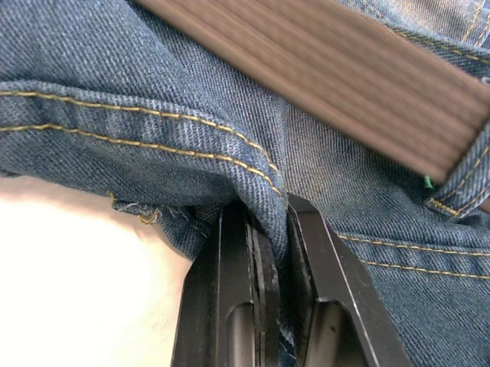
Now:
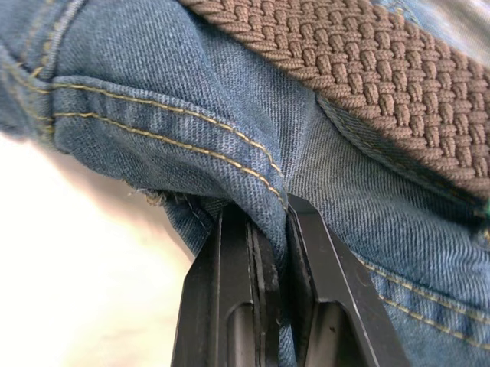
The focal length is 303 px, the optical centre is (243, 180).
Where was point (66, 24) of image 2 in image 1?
out of view
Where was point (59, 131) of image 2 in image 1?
moved
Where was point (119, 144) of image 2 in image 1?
moved
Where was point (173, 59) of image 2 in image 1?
moved
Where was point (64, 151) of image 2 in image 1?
moved
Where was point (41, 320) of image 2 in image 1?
out of view
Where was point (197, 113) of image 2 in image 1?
moved
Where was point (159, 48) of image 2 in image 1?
moved
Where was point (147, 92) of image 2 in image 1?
moved
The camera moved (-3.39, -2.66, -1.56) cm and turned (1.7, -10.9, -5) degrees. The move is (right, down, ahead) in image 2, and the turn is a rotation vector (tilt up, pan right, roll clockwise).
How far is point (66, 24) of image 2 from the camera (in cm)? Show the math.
In image 1: out of view, so can't triangulate
Depth by eye ≈ 7.7 cm
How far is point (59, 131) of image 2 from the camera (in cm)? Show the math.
In image 1: it moved, so can't triangulate
Depth by eye ≈ 8.0 cm
